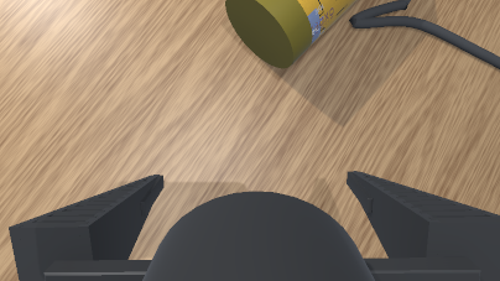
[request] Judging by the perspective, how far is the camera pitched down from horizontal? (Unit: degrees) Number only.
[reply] 79
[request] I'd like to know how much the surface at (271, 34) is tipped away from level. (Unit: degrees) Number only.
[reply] 90
